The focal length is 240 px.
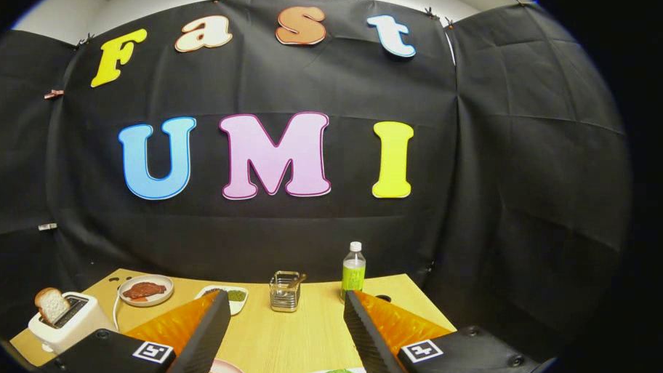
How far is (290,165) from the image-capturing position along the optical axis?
30.84 inches

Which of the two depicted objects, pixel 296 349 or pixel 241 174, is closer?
pixel 296 349

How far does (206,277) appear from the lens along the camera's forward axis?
747 millimetres

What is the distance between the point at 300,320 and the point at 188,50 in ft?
3.74

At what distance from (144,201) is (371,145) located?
2.856 feet

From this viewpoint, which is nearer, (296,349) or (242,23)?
(296,349)

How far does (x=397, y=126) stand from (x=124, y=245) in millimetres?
1209

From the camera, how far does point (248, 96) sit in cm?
73.2

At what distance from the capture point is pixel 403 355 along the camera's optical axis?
0.07m

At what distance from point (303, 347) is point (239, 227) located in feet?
1.65

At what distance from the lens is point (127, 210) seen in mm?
663

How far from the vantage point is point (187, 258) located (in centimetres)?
72.9

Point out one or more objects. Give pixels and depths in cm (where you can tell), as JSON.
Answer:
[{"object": "small wire holder", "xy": [286, 291]}, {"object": "green bottle", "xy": [353, 271], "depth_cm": 60.2}, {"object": "white toaster", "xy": [64, 323]}]

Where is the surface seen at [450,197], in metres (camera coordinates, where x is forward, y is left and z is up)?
(0.940, -0.516, -0.046)

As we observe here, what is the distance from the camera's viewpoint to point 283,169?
2.547ft

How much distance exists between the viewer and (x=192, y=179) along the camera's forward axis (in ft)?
2.34

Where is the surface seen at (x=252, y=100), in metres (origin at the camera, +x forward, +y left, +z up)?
(0.736, 0.257, 0.341)

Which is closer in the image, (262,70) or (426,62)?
(262,70)
